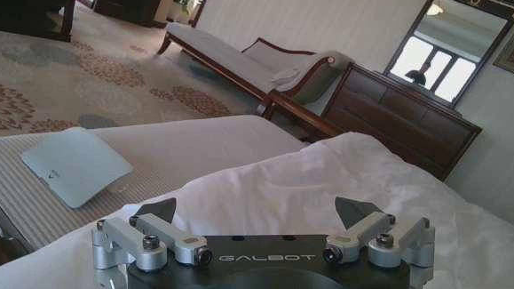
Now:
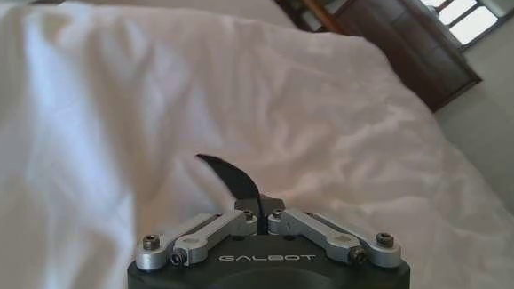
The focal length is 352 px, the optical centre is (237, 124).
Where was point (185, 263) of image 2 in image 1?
moved
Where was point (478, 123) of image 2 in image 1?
[499, 167]
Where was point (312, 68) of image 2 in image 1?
[309, 184]
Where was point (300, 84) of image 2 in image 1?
[301, 203]
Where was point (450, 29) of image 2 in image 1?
[435, 91]
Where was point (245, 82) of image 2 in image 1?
[256, 221]
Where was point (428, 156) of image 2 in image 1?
[440, 226]
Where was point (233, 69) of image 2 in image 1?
[246, 216]
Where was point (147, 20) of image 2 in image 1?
[181, 205]
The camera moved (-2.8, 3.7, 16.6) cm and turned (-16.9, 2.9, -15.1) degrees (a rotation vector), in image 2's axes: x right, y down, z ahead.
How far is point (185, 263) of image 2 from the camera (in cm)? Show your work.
Match in image 1: it moved, so can't triangulate
Estimated depth ≈ 11.9 cm
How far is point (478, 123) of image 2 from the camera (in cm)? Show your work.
Match in image 1: (499, 167)
Lens distortion: small
With the camera's turn undone = (499, 167) rotated by (16.9, -2.9, 15.1) degrees = (462, 125)
Shift in x = 462 − 478 = -16 px
Pixels from centre = 462 − 237 = 225 px
Depth = (focal length × move right − pixels from centre × move ahead) / shift = (352 × (-2.8) − 225 × 16.6) / (-16) = (-985.6 − 3735) / (-16) = -4720.6 / (-16) = 295.0 cm
